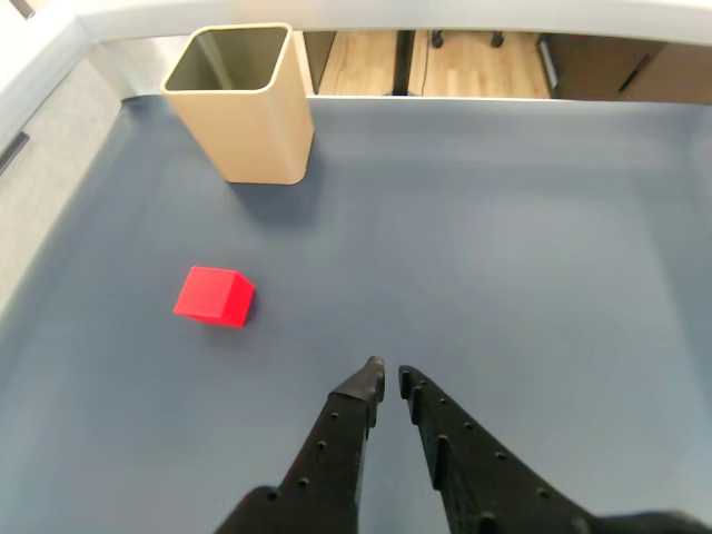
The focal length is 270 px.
- more remote of pixel (60, 276) and pixel (571, 424): Pixel (60, 276)
- pixel (580, 467) camera depth: 17.3 centimeters
- depth reading for pixel (102, 453): 18.8 centimeters
- pixel (176, 86) depth (from camera): 19.8 centimeters
- sensor-to-pixel (573, 394) distance: 18.5 centimeters
- distance from camera to pixel (265, 336): 20.4 centimeters
